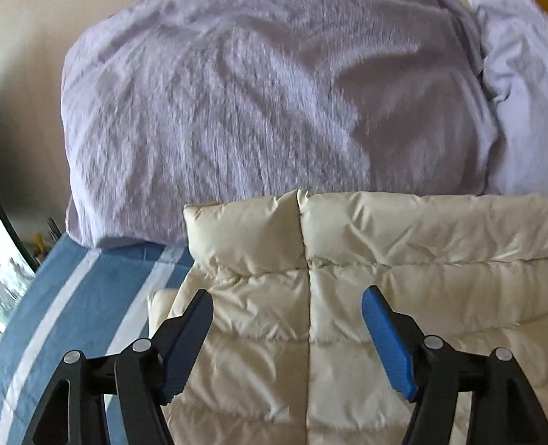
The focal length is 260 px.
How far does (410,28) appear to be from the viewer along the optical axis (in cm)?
18.4

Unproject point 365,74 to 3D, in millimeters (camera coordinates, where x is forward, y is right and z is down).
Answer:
(193, 79, -131)

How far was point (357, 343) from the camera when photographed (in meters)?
0.142

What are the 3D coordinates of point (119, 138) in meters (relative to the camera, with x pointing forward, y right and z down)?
(0.236, -0.168, -0.090)

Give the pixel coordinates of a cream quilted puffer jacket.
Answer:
(343, 305)

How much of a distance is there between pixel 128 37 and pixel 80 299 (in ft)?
1.030

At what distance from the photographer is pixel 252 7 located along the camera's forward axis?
0.188m

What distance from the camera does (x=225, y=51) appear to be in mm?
199

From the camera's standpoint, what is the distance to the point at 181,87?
212mm

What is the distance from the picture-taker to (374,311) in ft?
0.317

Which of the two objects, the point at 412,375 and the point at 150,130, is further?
the point at 150,130

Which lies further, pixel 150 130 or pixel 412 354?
pixel 150 130

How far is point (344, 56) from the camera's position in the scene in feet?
0.627

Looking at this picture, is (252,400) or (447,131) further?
(447,131)

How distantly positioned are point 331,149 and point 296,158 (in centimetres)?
3.1

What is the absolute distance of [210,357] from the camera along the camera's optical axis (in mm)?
139

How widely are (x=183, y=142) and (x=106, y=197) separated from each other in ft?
0.381

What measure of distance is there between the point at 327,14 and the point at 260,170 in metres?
0.168
